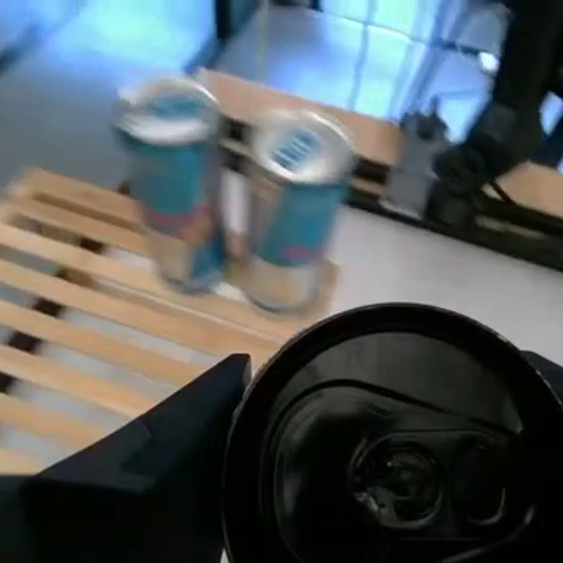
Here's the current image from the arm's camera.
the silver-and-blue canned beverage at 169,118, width about 46 mm
